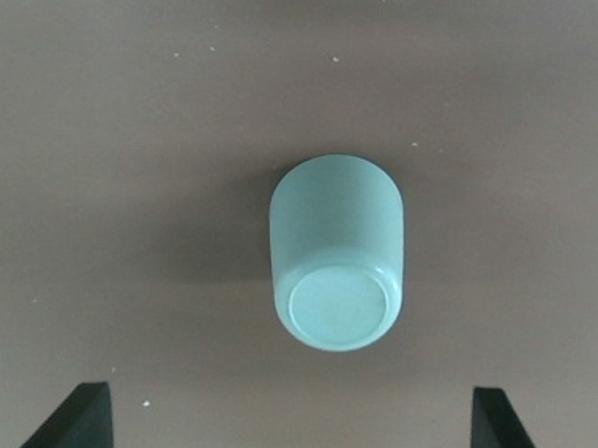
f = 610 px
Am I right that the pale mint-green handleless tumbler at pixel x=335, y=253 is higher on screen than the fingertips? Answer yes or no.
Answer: Yes.
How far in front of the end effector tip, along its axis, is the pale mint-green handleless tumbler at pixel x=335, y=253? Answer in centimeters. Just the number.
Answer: 9.9
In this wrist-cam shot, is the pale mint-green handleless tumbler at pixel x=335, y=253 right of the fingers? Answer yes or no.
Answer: Yes.
